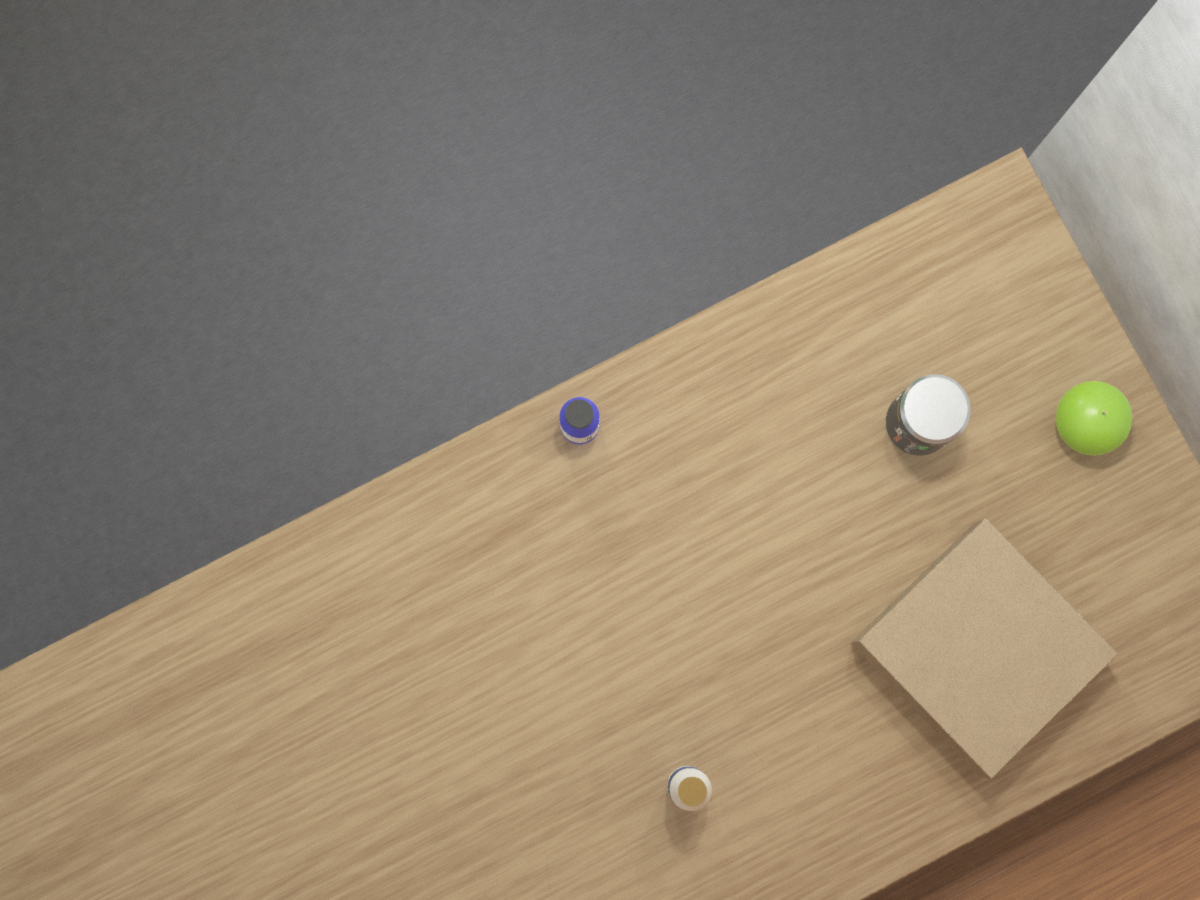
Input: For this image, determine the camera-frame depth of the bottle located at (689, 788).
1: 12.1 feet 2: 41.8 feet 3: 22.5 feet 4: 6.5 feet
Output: 4
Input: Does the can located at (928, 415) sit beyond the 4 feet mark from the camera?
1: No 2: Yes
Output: 2
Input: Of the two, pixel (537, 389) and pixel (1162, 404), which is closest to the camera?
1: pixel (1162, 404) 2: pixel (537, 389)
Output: 1
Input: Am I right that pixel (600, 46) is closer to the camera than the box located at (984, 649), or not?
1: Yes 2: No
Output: 2
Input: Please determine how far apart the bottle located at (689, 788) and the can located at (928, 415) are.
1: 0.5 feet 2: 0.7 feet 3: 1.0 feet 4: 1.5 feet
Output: 4
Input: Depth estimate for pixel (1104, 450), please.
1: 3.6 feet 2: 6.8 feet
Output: 2
